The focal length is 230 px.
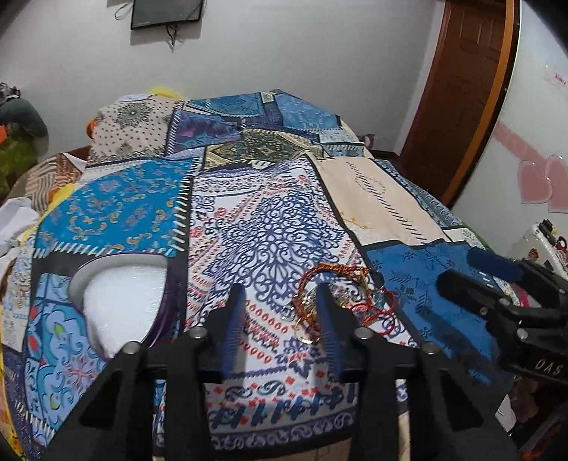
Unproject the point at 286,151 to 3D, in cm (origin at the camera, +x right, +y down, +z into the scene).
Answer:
(0.6, -16.0, 44.6)

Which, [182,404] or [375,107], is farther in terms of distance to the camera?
[375,107]

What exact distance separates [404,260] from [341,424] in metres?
0.15

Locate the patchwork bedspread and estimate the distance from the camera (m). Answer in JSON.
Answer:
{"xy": [265, 223], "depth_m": 0.203}

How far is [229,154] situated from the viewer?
1.326ft

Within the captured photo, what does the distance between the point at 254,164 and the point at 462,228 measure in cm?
34.9

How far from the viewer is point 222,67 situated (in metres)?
1.08

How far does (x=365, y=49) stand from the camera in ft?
3.98

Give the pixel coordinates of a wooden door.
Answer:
(462, 85)

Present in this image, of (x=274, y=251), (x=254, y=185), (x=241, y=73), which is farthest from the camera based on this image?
(x=241, y=73)

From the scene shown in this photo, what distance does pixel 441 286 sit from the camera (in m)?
0.12

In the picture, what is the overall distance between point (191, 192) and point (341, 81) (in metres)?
1.63

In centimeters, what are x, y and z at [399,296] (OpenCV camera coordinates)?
(8.9, 5.1, 15.5)

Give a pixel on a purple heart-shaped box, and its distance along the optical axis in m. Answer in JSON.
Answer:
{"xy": [124, 290], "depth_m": 0.147}

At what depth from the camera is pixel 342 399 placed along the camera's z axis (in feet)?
0.31

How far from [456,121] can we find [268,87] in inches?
56.65

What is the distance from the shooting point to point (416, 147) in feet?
5.80

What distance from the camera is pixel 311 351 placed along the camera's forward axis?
0.12 meters

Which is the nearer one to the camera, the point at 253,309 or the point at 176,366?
the point at 176,366

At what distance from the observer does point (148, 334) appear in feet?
0.39
